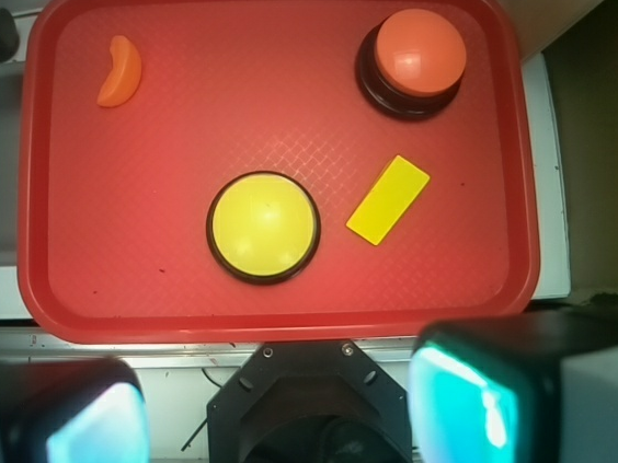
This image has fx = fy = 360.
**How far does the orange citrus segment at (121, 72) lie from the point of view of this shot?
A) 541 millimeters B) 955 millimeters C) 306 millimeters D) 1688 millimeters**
C

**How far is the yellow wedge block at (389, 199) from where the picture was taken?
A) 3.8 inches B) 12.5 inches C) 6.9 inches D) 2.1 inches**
B

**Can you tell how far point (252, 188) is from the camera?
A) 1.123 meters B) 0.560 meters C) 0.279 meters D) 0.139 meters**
C

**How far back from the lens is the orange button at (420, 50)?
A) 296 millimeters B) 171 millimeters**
A

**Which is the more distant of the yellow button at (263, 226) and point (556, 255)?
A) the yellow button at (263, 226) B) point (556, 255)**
B

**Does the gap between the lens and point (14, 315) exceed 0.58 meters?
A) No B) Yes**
A

